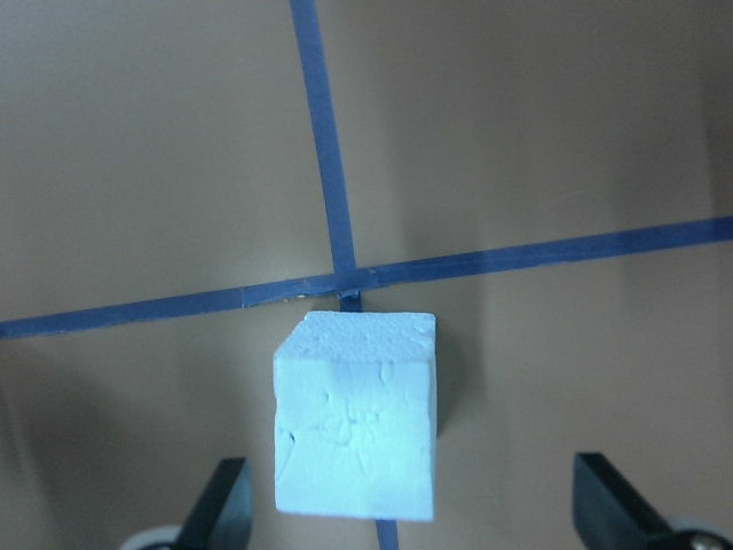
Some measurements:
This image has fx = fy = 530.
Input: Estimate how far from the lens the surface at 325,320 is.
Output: ~21.8 centimetres.
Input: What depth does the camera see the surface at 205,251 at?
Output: ~24.0 centimetres.
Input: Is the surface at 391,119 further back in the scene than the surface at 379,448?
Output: Yes.
